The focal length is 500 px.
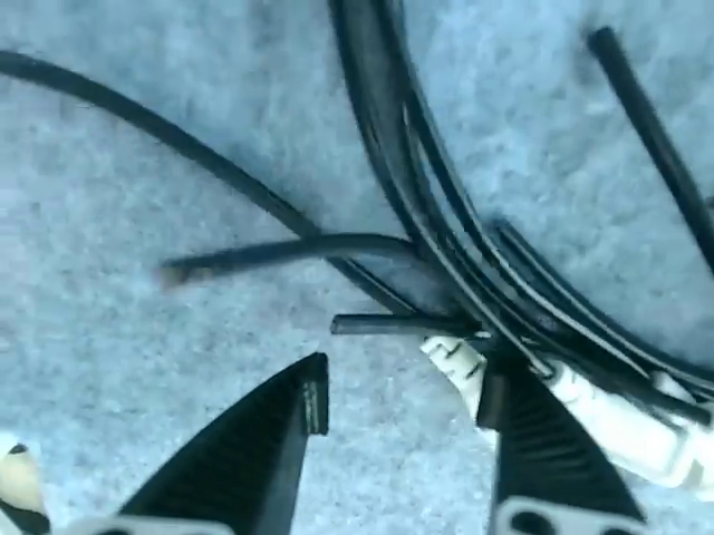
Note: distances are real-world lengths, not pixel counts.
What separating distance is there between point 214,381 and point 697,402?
11.9cm

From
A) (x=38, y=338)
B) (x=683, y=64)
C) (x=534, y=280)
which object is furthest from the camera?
(x=38, y=338)

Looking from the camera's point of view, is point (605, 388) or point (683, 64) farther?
point (605, 388)

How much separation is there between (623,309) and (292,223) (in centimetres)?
7.7

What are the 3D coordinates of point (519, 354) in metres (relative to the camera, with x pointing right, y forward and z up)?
(0.036, 0.119, -0.021)

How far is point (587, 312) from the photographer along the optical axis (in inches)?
4.44

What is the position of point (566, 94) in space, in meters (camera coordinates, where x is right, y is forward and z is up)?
(0.037, 0.095, 0.033)

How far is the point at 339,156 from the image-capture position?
104 mm

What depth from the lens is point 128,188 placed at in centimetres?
11.1

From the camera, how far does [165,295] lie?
0.12 metres

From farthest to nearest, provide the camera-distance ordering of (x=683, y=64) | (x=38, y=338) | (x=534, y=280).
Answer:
1. (x=38, y=338)
2. (x=534, y=280)
3. (x=683, y=64)

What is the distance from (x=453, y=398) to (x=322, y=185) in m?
0.07

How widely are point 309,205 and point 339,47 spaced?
0.03 m

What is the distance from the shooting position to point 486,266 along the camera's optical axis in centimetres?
11.2

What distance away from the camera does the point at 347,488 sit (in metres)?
0.15

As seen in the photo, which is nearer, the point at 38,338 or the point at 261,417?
the point at 261,417

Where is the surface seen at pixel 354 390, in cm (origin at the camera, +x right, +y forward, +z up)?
(-0.4, 13.3, -3.2)

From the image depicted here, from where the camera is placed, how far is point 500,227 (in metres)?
0.11

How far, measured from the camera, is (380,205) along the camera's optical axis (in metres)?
0.11

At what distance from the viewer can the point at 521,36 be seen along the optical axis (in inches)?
3.58

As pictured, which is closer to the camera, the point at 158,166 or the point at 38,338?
the point at 158,166

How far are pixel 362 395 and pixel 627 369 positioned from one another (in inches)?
2.55
